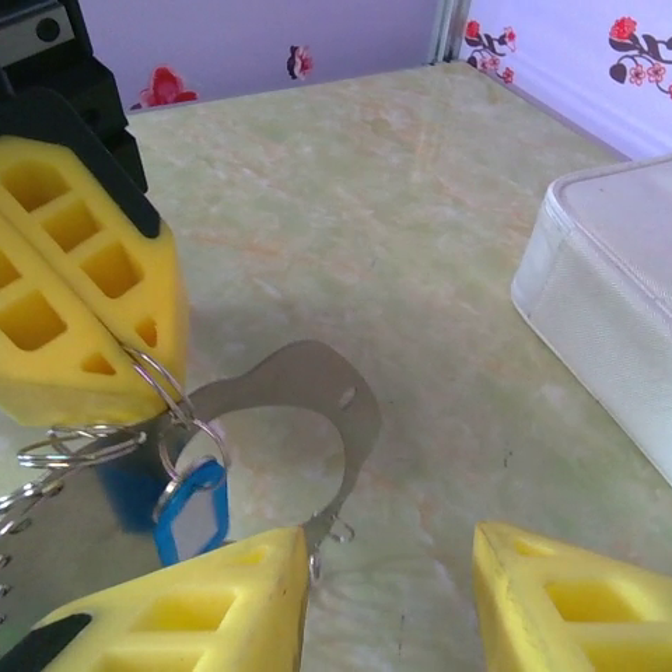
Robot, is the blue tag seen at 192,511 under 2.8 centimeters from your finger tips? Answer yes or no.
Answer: no
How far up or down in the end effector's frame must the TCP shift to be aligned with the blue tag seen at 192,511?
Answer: 2.3 centimeters down
